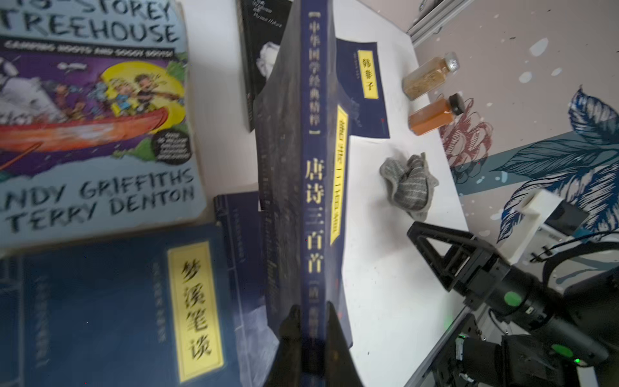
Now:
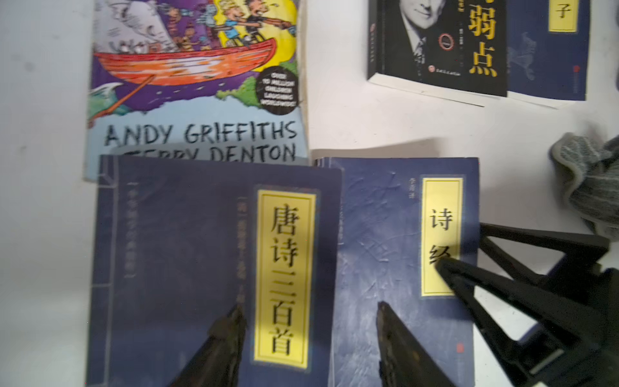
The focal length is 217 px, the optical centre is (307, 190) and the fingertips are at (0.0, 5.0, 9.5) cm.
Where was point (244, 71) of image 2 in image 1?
[140, 134]
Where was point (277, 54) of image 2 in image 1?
[169, 119]
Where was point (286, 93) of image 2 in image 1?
[180, 148]
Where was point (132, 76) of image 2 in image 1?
[13, 144]
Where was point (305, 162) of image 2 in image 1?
[204, 200]
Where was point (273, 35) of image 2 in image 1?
[164, 105]
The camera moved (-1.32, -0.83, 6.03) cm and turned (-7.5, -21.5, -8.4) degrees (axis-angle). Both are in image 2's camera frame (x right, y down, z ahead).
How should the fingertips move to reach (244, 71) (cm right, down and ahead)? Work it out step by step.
Same point in image 1: (140, 134)
Lens distortion: small, but non-square pixels can throw off triangulation
Estimated depth ≈ 14.4 cm
Right of the camera ≈ -4.2 cm
Down from the camera ≈ -7.5 cm
From the fingertips = (right, down, depth) - fingertips = (-4.2, -7.5, 14.4) - (0.0, 5.0, 9.5) = (-4.2, -12.5, 4.9) cm
Between the fingers? no
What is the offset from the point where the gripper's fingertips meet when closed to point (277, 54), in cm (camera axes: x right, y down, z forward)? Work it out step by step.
Same point in image 1: (169, 119)
Lens distortion: small, but non-square pixels can throw off triangulation
Estimated depth ≈ 14.9 cm
Right of the camera ≈ -2.1 cm
Down from the camera ≈ -8.8 cm
From the fingertips = (right, down, depth) - fingertips = (-2.1, -8.8, 14.9) - (0.0, 5.0, 9.5) = (-2.1, -13.8, 5.4) cm
Between the fingers? no
